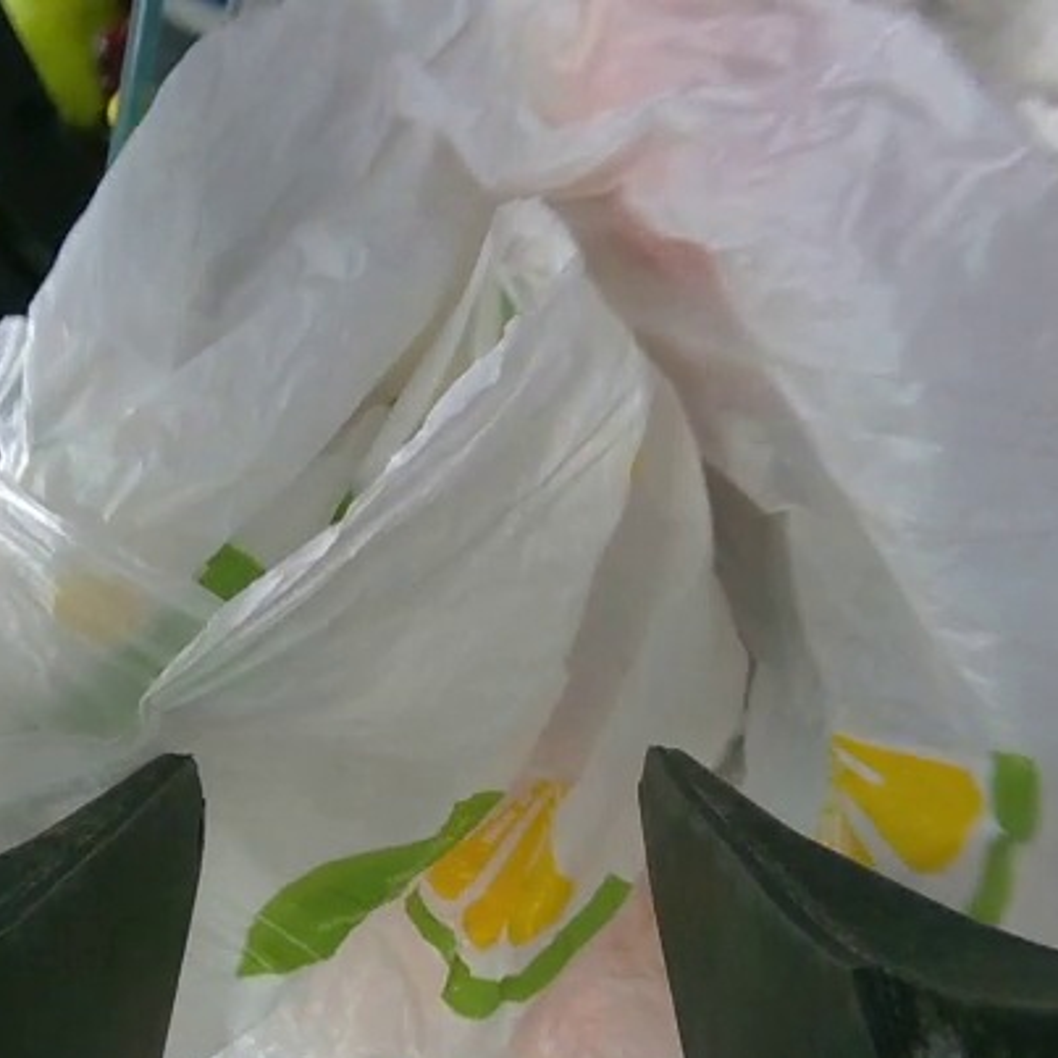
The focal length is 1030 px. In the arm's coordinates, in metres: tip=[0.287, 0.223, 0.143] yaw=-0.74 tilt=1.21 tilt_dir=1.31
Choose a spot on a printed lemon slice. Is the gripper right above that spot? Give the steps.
Printed lemon slice: at (941, 812)
Where the gripper would land: (458, 770)
Gap right in the image ~ 0.048 m
Gap up in the image ~ -0.006 m
Image right, in the arm's axes = (cos(yaw), sin(yaw)) = (cos(-0.74), sin(-0.74)) = (0.738, -0.674)
Image up, in the arm's axes = (-sin(yaw), cos(yaw)) = (0.674, 0.738)
Move = gap right * image right + gap up * image up = 0.048 * (0.738, -0.674) + (-0.006) * (0.674, 0.738) = (0.031, -0.037) m
Target = tip + move = (0.287, 0.223) + (0.031, -0.037) = (0.318, 0.186) m
Distance to move = sqrt(0.031**2 + (-0.037)**2) = 0.048 m
Lined up (within 0.02 m)? 0.048 >= 0.02, so no
